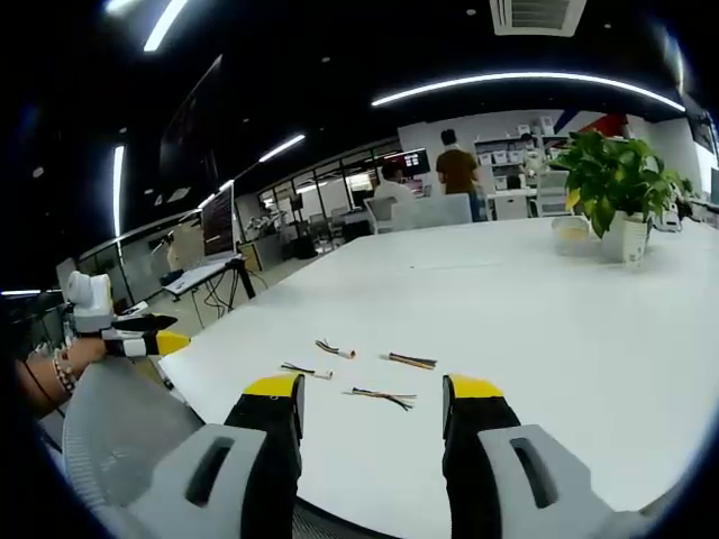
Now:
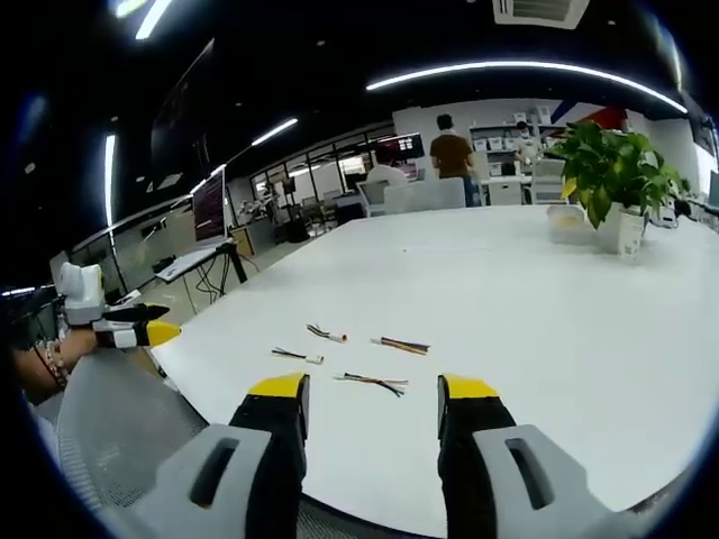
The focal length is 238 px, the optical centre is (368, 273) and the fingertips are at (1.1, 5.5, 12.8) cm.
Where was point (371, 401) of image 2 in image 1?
[378, 415]
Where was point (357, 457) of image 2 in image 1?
[365, 469]
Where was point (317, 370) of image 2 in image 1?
[325, 384]
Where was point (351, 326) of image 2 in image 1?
[359, 342]
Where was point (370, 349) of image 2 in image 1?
[378, 365]
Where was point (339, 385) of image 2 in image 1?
[348, 399]
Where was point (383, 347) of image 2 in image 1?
[391, 363]
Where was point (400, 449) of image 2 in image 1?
[407, 461]
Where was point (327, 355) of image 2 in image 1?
[336, 370]
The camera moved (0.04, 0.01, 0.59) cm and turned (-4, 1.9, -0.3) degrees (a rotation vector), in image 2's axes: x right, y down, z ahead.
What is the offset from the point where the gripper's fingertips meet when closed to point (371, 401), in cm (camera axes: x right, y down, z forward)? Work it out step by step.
In image 1: (378, 415)
Lens distortion: too large to triangulate
Estimated depth ≈ 22.8 cm
Right of the camera ≈ 0.3 cm
Down from the camera ≈ 13.6 cm
Offset = (right, down, depth) - fingertips = (0.3, 13.6, 22.8) - (1.1, 5.5, 12.8) = (-0.8, 8.1, 10.0) cm
Would the fingertips close on that exact spot? no
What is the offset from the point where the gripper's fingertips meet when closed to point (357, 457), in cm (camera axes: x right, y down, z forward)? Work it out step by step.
In image 1: (365, 469)
Lens distortion: too large to triangulate
Estimated depth ≈ 16.7 cm
Right of the camera ≈ -0.9 cm
Down from the camera ≈ 16.5 cm
Offset = (right, down, depth) - fingertips = (-0.9, 16.5, 16.7) - (1.1, 5.5, 12.8) = (-2.0, 11.0, 3.9) cm
Would the fingertips close on that exact spot? no
